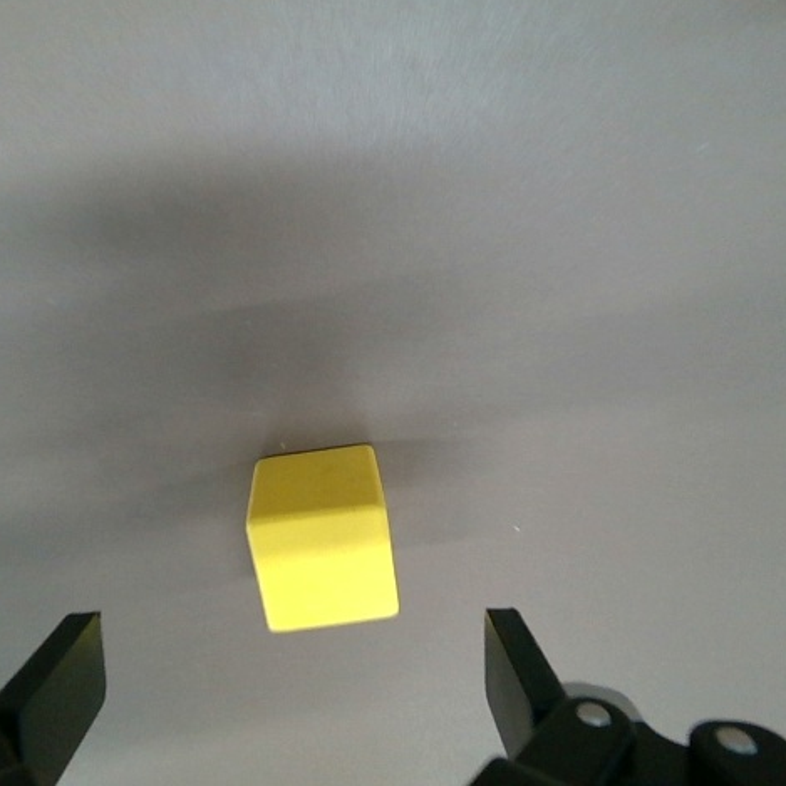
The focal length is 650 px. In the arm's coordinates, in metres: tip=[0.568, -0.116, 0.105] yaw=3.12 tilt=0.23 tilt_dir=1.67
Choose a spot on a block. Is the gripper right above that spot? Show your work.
Block: pixel (320, 537)
Spot straight below the gripper: (301, 437)
Offset right in the picture ~ 0.007 m
Offset up in the picture ~ -0.017 m
Picture right, in the arm's axes = (cos(yaw), sin(yaw)) = (cos(3.12), sin(3.12)) = (-1.000, 0.022)
Picture up, in the arm's axes = (-sin(yaw), cos(yaw)) = (-0.022, -1.000)
Move = offset right * picture right + offset up * picture up = 0.007 * (-1.000, 0.022) + (-0.017) * (-0.022, -1.000) = (-0.007, 0.017) m
New position = tip + move = (0.568, -0.116) + (-0.007, 0.017) = (0.561, -0.099) m
Length of the move = sqrt((-0.007)**2 + 0.017**2) = 0.018 m
Lined up (within 0.02 m)? 0.018 < 0.02, so yes
